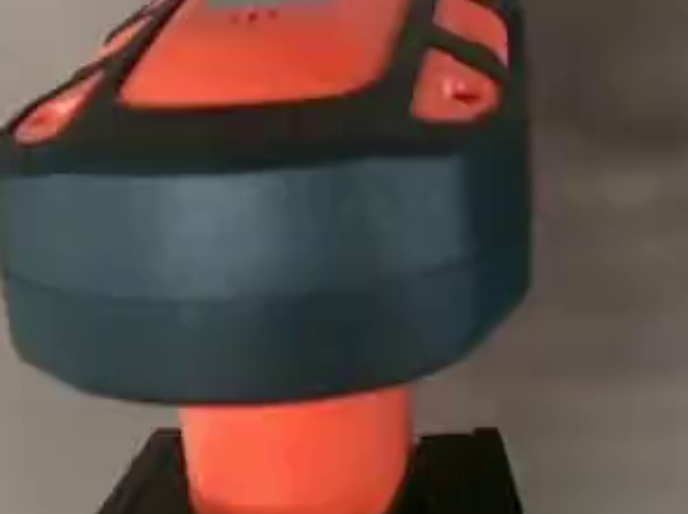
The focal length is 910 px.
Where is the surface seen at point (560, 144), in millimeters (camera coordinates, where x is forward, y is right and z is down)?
(210, 51, -27)

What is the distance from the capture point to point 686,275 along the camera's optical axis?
21.9 centimetres

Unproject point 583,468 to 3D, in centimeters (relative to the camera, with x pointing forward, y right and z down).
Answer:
(25.3, 6.6, 5.8)

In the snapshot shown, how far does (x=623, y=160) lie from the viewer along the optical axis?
0.209m

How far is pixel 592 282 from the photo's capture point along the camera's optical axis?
0.225 meters

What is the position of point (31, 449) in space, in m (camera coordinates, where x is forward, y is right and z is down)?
(0.293, -0.097, 0.060)

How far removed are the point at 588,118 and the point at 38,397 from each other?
0.182m

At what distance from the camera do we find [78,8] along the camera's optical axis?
0.218 metres

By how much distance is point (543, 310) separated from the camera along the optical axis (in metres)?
0.232

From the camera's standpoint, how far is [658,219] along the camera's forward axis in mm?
214

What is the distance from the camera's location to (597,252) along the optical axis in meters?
0.221

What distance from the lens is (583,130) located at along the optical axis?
0.679ft

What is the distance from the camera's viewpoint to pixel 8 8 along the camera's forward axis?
22.2 cm
